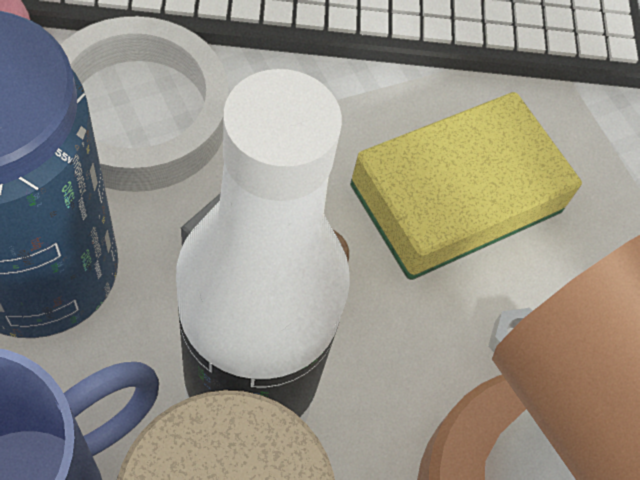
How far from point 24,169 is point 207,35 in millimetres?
229

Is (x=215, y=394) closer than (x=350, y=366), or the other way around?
(x=215, y=394)

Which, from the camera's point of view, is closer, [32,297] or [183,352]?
[183,352]

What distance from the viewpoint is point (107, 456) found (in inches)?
16.10

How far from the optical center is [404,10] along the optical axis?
53.3cm

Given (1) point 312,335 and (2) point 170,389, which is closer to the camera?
(1) point 312,335

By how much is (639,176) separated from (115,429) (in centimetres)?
32.5

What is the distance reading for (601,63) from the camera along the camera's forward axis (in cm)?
53.4

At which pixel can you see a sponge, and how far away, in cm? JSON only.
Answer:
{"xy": [462, 184], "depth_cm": 46.1}

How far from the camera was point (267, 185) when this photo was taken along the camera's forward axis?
0.747 ft

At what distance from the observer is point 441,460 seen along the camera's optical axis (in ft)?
1.28

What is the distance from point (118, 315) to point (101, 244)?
5.5 cm

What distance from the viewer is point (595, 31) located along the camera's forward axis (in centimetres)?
54.2

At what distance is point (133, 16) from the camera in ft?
1.68

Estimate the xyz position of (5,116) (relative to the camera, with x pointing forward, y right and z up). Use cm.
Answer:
(31.0, -11.0, 4.3)

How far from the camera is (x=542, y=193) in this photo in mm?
464

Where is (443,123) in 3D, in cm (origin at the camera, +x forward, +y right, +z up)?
(47.8, 6.6, 6.3)

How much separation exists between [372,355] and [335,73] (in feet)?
0.58
